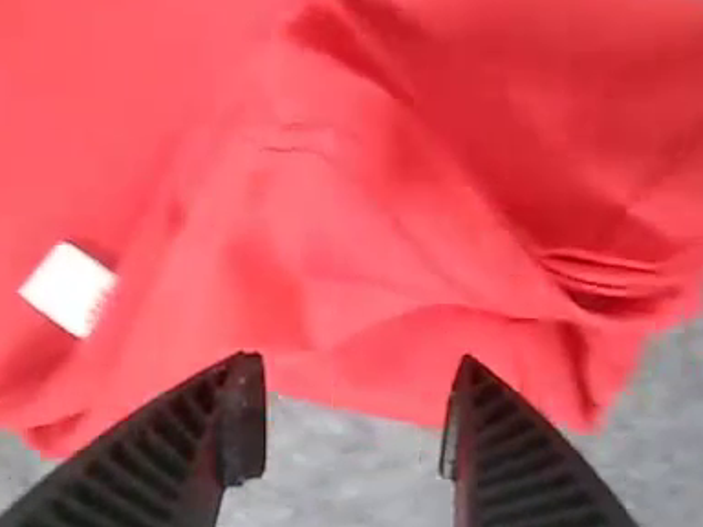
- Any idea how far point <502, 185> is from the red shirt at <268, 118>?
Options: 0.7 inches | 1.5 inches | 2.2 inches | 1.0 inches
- 2.2 inches
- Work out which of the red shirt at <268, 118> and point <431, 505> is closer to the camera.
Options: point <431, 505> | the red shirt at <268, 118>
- the red shirt at <268, 118>
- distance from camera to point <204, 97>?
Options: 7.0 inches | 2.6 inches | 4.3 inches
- 7.0 inches
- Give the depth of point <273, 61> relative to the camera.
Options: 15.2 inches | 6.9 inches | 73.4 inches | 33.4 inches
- 6.9 inches
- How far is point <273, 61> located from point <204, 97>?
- 0.7 inches
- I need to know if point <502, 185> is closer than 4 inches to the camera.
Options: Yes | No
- No
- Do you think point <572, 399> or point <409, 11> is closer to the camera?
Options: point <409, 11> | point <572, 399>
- point <409, 11>
